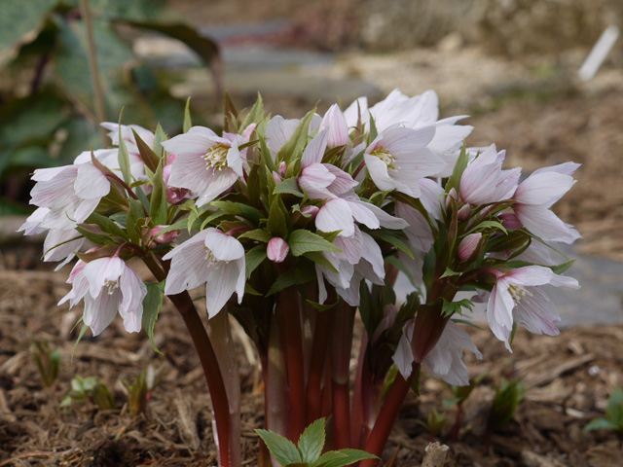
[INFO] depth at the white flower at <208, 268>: 64.3 cm
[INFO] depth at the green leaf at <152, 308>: 64.6 cm
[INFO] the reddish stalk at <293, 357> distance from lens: 69.6 cm
